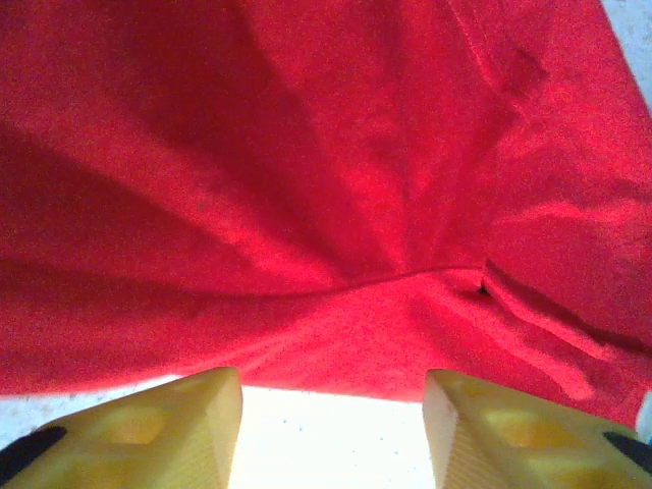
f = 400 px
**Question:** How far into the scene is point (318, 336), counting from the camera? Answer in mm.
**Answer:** It's about 176 mm away.

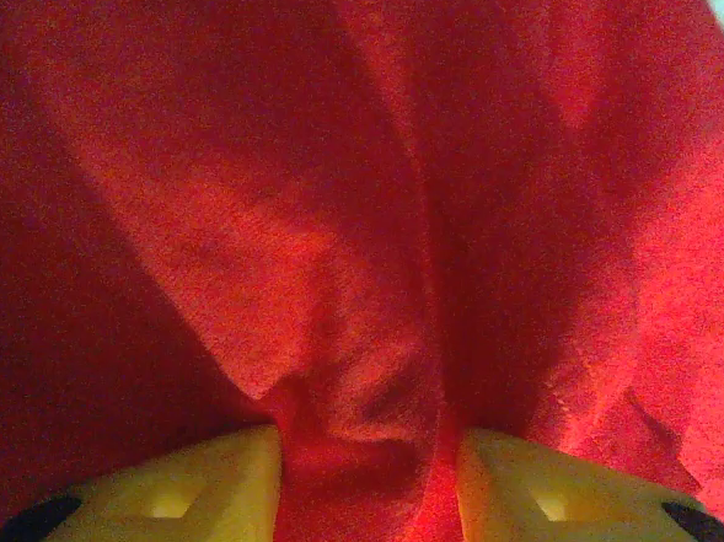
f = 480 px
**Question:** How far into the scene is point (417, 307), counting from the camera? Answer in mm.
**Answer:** It's about 87 mm away.

